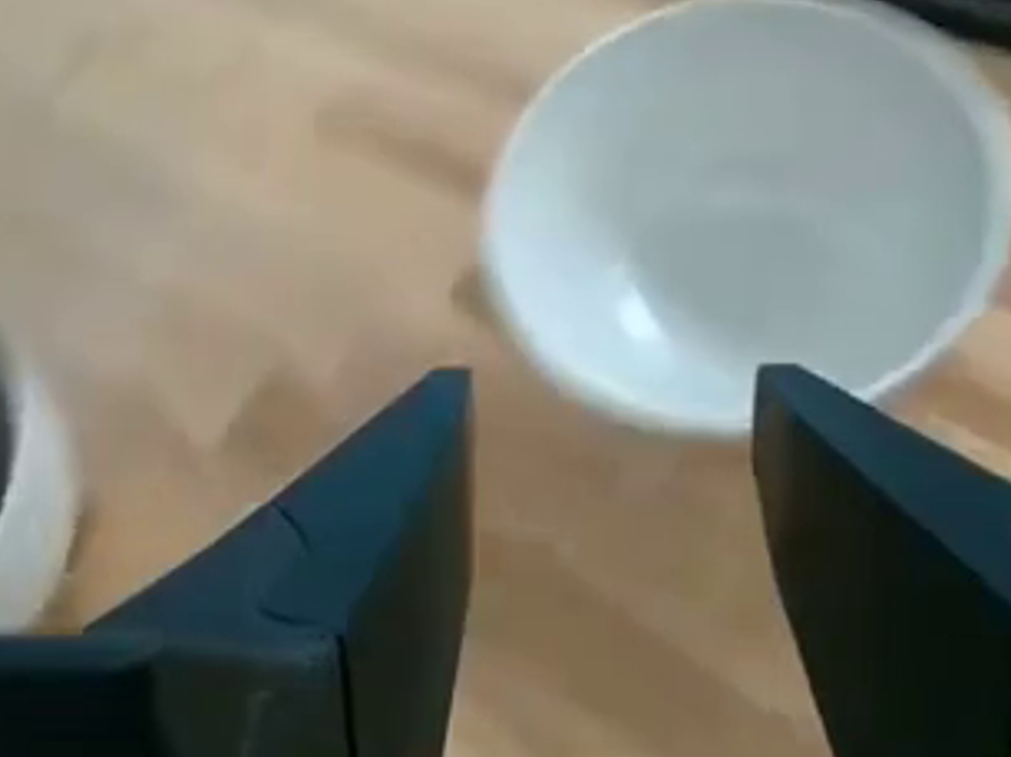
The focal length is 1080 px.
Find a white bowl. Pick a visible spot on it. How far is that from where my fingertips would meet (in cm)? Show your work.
Where the fingertips would meet: pixel (629, 410), depth ≈ 10.9 cm
White bowl: pixel (751, 193), depth ≈ 38.9 cm
Forward = object depth - fingertip depth = 38.9 - 10.9 = 28.0 cm
Right of the fingertips ≈ 7.1 cm
Down from the fingertips ≈ -3.1 cm
Total distance = sqrt(forward^2 + right^2 + down^2) = sqrt(28.0^2 + 7.1^2 + (-3.1)^2) = 29.1 cm
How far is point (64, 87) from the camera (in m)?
0.550
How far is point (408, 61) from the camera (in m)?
0.490
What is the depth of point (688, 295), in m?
0.381
